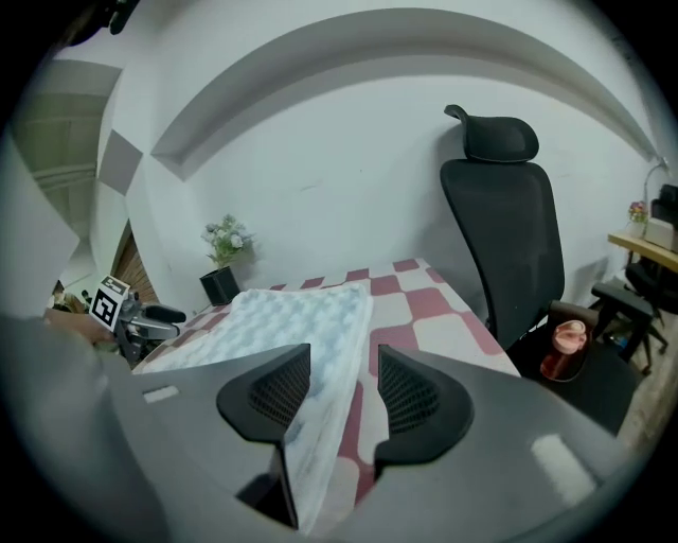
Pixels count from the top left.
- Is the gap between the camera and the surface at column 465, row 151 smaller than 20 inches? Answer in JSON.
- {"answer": true}
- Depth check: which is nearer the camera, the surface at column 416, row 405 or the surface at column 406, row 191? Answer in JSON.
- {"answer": "surface at column 416, row 405"}
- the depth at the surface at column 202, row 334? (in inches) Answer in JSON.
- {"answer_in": 13.0}
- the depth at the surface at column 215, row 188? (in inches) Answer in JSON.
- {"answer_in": 20.0}
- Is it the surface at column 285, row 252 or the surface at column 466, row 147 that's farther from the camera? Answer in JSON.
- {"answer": "surface at column 285, row 252"}
